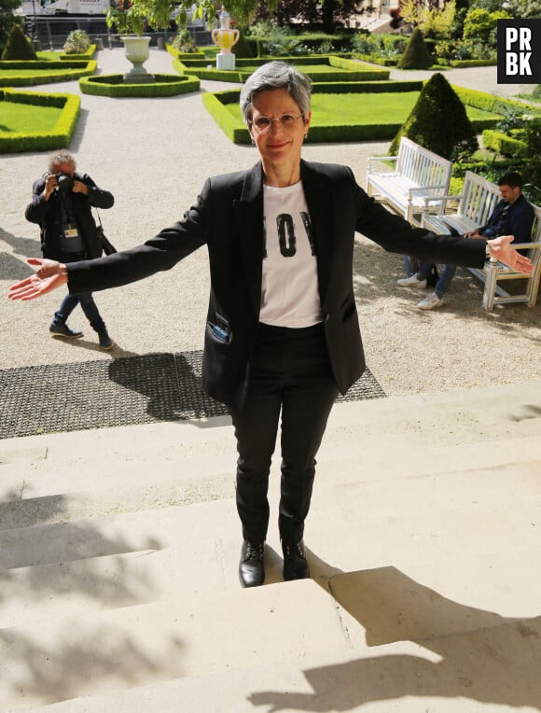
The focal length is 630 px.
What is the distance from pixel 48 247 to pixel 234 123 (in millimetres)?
10614

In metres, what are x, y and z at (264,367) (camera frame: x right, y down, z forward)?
(-0.02, 0.04, 2.35)

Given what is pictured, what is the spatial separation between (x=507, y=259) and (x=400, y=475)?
1.42 meters

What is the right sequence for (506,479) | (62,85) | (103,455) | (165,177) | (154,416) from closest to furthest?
(506,479), (103,455), (154,416), (165,177), (62,85)

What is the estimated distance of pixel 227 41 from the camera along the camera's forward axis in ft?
87.7

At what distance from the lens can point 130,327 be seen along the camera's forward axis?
6457mm

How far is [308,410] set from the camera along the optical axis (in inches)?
96.6

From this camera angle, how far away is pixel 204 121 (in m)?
16.8

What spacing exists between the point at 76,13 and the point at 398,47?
113 ft

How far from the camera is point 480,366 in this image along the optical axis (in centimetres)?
567

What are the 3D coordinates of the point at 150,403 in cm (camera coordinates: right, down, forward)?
(-98, 39, 517)

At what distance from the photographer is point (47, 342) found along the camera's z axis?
20.2 feet

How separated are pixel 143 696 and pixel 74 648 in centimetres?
39

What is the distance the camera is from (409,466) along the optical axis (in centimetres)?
363

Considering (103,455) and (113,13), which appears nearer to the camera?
(103,455)

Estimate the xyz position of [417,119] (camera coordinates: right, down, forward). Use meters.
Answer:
(2.50, -4.02, 10.73)

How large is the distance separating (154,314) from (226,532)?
408cm

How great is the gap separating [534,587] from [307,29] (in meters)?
45.6

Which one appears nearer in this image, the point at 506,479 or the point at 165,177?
the point at 506,479

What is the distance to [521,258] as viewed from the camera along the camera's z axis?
2637 millimetres

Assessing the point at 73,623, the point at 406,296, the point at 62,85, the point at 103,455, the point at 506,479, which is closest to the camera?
the point at 73,623

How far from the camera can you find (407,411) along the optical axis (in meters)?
4.50
